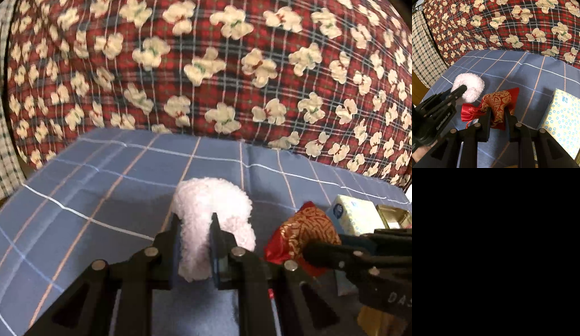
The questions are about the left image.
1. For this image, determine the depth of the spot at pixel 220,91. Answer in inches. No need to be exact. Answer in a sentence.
Looking through the camera, the spot at pixel 220,91 is about 12 inches away.
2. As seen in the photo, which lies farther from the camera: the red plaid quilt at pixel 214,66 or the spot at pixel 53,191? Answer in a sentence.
For the red plaid quilt at pixel 214,66 versus the spot at pixel 53,191, the deeper object is the red plaid quilt at pixel 214,66.
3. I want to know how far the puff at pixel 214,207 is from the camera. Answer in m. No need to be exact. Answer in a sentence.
The estimated depth of the puff at pixel 214,207 from the camera is 0.11 metres.
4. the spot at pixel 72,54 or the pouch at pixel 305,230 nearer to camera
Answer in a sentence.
Between the pouch at pixel 305,230 and the spot at pixel 72,54, the nearer to the camera turns out to be the pouch at pixel 305,230.
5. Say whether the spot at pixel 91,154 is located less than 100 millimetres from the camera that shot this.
no
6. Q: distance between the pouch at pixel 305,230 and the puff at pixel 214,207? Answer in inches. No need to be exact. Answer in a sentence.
Going straight from the pouch at pixel 305,230 to the puff at pixel 214,207 covers 3 inches.
